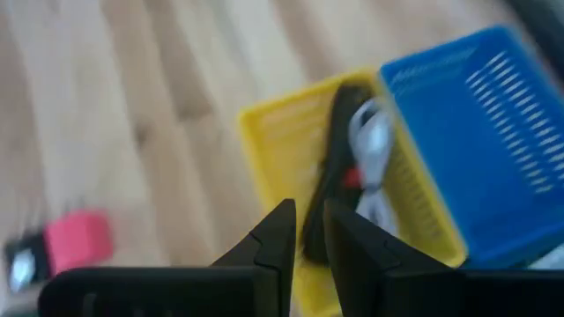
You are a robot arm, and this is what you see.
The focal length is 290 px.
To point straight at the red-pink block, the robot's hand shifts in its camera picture down.
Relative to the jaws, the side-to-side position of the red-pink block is 16.7 centimetres left.
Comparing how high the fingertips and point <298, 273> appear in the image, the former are higher.
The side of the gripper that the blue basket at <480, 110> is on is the right.
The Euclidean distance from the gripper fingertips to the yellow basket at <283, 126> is 13.7 centimetres.
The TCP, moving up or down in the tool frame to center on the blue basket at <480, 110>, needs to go 0.6 centimetres up.
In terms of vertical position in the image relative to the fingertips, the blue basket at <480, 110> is further up.
